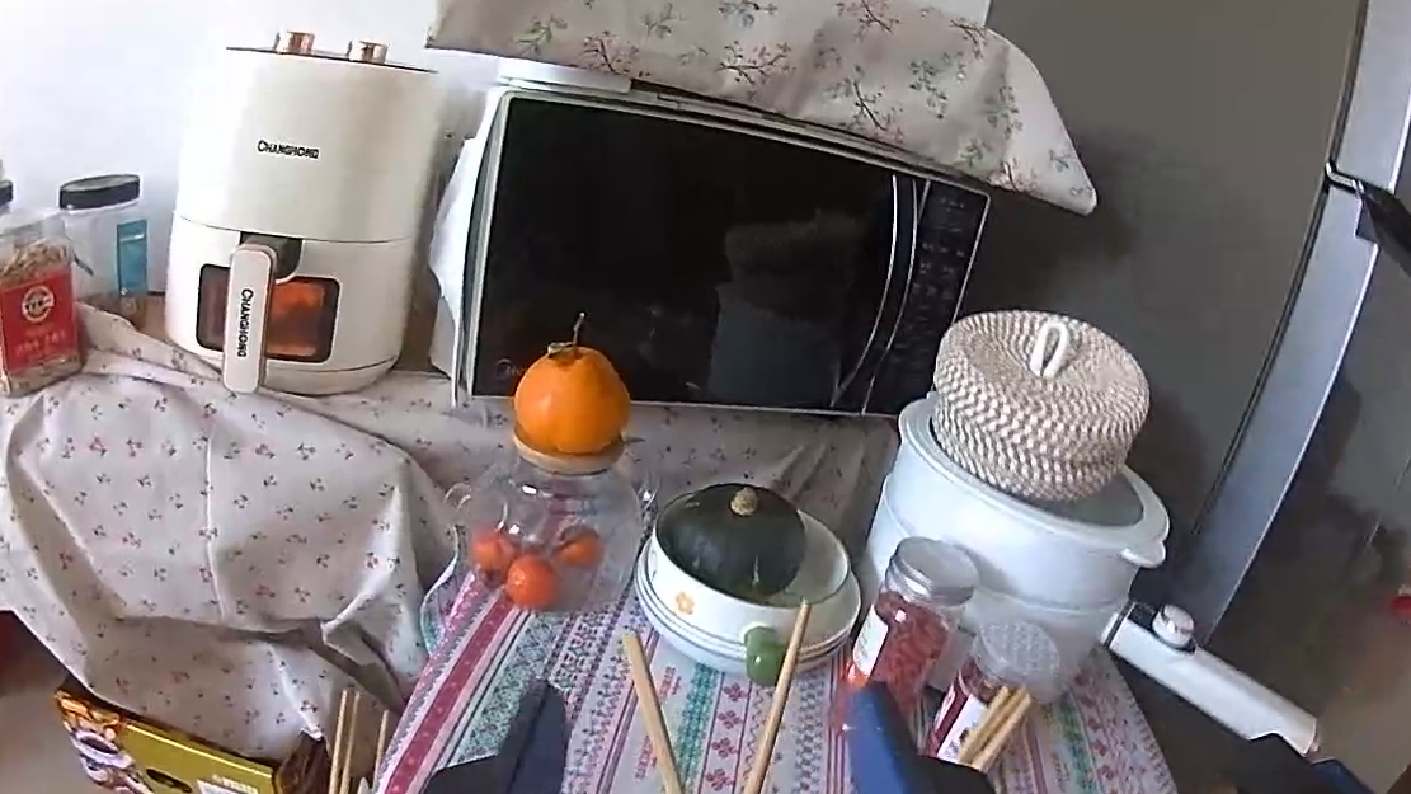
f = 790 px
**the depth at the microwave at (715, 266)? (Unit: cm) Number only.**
62.9

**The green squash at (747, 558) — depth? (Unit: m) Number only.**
0.559

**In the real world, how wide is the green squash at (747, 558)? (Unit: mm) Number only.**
109

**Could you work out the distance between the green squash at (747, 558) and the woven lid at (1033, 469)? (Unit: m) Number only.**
0.210

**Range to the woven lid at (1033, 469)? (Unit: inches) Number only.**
19.6

